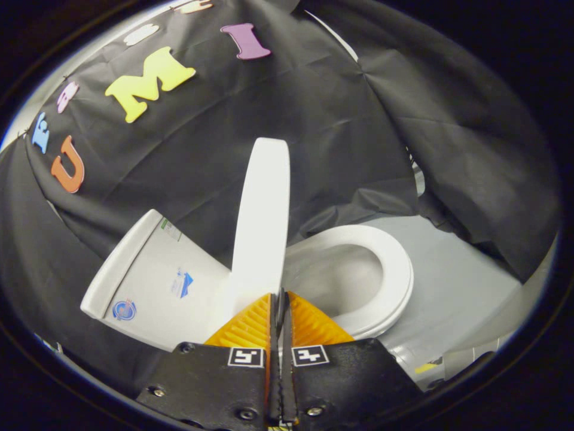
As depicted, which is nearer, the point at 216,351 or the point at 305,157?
the point at 216,351

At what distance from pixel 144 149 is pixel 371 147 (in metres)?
1.137

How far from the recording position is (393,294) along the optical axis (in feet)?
0.955

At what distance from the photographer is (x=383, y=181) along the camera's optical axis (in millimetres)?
1009

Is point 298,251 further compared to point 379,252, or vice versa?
point 298,251

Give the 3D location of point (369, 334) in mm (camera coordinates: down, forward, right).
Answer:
(250, 264, 157)

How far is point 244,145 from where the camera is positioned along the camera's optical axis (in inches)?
33.12

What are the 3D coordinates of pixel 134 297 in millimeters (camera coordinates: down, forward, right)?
(175, 237, -281)

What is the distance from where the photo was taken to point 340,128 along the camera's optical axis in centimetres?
84.9

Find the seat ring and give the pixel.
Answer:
[394,269]

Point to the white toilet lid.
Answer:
[262,221]

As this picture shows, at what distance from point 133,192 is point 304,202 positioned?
3.141 feet

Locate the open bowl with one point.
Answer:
[337,281]

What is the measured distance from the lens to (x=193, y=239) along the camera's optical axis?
3.437 ft

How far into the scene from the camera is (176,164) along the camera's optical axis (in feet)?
2.577

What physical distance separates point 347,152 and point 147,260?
0.990 metres

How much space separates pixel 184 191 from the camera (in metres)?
0.879

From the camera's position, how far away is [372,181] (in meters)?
1.009

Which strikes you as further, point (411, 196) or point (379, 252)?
point (411, 196)

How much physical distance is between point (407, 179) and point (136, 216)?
1.579 metres

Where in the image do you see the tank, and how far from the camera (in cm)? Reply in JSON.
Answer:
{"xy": [152, 287], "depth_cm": 29.4}
